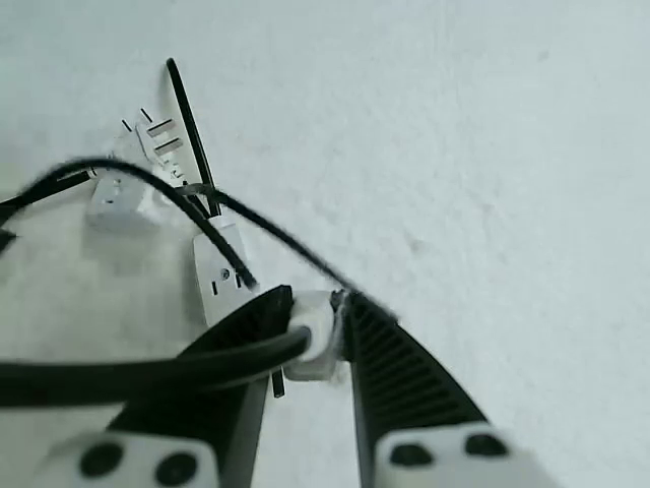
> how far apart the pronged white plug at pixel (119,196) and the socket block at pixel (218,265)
67 mm.
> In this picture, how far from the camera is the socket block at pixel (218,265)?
221 mm.
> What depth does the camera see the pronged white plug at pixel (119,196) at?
238 mm.
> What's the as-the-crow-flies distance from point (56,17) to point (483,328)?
330 mm.
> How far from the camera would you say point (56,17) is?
308 mm.
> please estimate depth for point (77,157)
268 mm.
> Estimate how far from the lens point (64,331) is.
230 mm.
